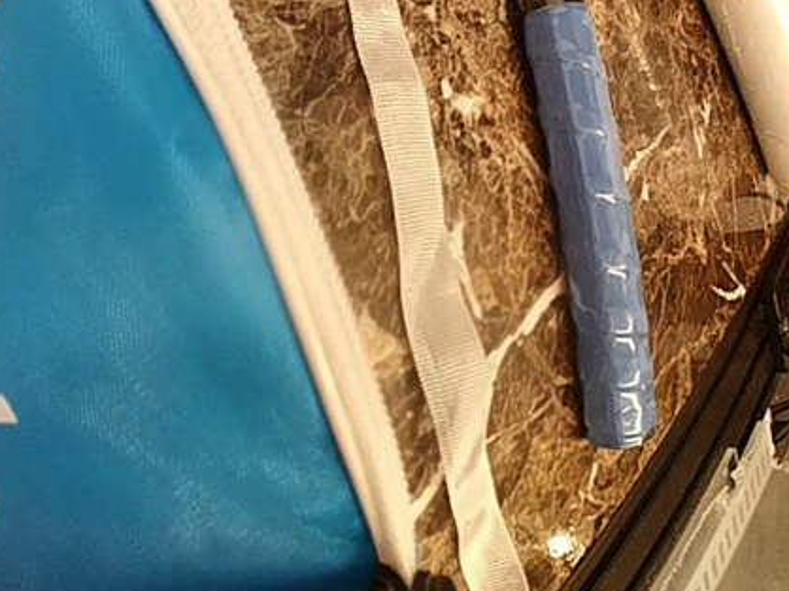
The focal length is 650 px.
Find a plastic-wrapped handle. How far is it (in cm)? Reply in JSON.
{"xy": [561, 40], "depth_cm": 20.1}
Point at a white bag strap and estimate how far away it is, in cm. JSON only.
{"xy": [444, 340], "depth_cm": 18.0}
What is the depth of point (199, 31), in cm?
12.0
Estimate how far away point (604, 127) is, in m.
0.20
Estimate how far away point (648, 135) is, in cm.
27.6
